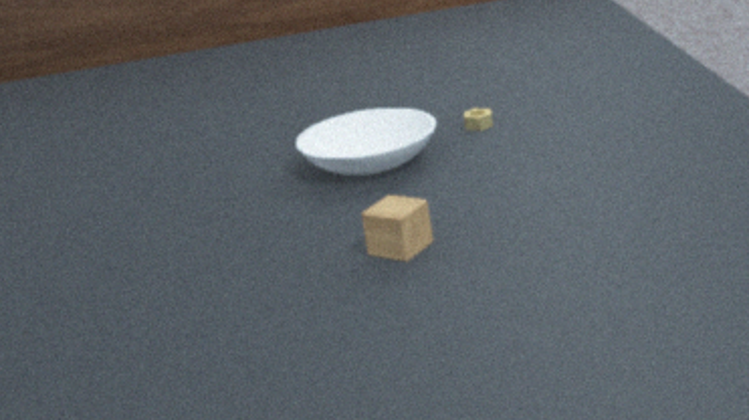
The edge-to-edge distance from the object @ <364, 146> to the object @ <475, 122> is 4.7 centimetres.
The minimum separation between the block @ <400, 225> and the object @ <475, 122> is 23.8 centimetres.
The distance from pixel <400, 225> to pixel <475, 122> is 28.5 centimetres.
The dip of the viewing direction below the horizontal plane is 22°.
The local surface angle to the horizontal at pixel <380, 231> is 90°.
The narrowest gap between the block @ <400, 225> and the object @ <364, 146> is 11.2 centimetres.
